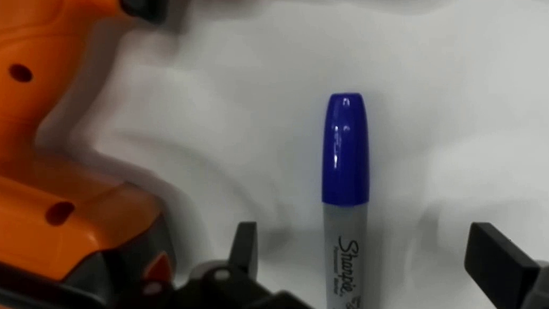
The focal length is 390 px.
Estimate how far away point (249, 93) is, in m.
0.175
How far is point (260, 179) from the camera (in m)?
0.186
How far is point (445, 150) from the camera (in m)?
0.179
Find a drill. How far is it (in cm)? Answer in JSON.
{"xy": [57, 232], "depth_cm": 13.2}
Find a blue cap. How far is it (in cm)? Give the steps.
Location: (346, 144)
Edge pixels: (345, 93), (345, 206)
Size in pixels = 206 - 93 = 113 px
True size ~ 4.7 cm
Distance from the camera = focal length * true size / size in pixels = 390 * 4.7 / 113 = 16.2 cm
